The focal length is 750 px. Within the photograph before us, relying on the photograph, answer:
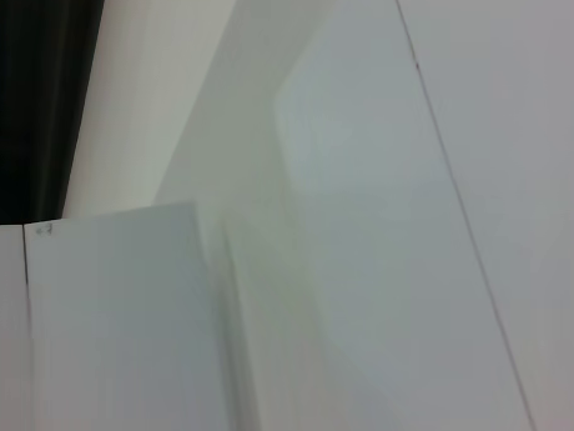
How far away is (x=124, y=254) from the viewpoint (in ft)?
5.259

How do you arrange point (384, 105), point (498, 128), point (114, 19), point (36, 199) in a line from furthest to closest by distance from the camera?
point (36, 199) > point (114, 19) > point (384, 105) > point (498, 128)

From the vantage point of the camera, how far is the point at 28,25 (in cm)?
397.3

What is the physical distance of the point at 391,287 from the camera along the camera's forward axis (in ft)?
3.086

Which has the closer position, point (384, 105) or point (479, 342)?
point (479, 342)

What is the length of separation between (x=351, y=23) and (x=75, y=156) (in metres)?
2.989

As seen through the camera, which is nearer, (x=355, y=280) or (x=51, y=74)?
(x=355, y=280)

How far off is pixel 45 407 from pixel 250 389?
1.303ft

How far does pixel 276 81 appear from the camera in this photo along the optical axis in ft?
4.201

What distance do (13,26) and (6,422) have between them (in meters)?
3.060

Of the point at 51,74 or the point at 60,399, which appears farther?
the point at 51,74

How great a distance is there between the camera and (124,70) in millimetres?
2550

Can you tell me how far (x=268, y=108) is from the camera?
1.311 metres

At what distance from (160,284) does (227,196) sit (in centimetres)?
23.6

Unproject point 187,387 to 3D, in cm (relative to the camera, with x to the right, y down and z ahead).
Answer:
(-19.5, 33.8, 146.7)

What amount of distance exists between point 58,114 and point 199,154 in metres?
2.240

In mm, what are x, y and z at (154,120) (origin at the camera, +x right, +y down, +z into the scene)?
(-377, -269, 2143)

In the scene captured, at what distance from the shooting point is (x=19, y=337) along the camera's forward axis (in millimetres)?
1498

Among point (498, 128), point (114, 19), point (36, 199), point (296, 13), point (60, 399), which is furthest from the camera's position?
point (36, 199)

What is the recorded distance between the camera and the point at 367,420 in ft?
3.271

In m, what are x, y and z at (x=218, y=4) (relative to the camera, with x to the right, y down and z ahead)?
(-0.142, -0.440, 1.595)

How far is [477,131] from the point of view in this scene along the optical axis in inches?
31.14

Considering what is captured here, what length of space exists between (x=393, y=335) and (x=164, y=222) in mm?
824
